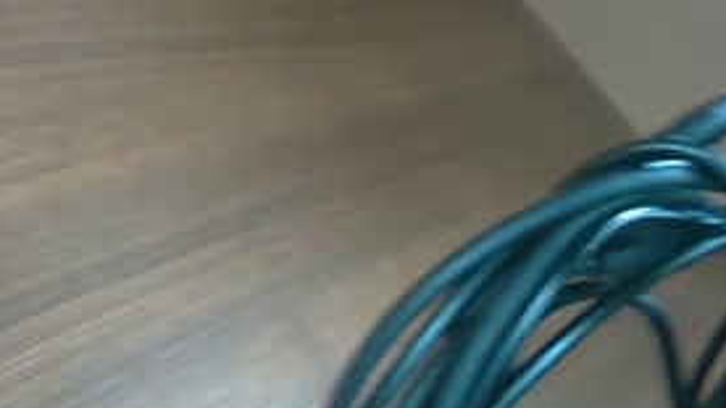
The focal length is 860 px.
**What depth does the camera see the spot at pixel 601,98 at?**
Somewhere near 0.911 m.

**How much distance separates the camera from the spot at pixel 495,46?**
The spot at pixel 495,46 sits about 0.827 m away.

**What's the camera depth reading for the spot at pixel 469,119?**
It's roughly 0.708 m from the lens.

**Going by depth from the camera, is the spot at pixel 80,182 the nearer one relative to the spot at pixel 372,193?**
yes

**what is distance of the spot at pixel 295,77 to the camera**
It's about 0.594 m away.

